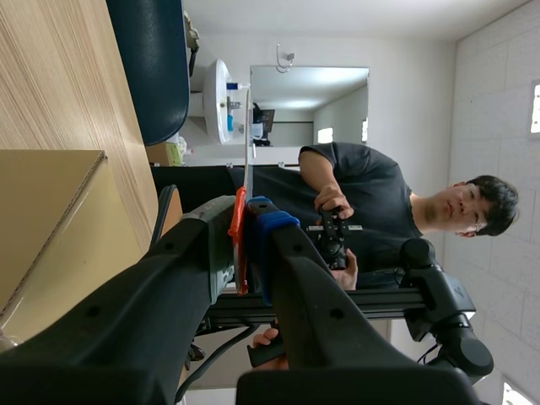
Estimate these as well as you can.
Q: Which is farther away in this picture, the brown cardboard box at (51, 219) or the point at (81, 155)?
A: The point at (81, 155).
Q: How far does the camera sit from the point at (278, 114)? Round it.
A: Maybe 3.3 m.
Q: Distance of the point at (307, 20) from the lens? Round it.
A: About 2.3 m from the camera.
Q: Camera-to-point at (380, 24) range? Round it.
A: Roughly 2.3 m.
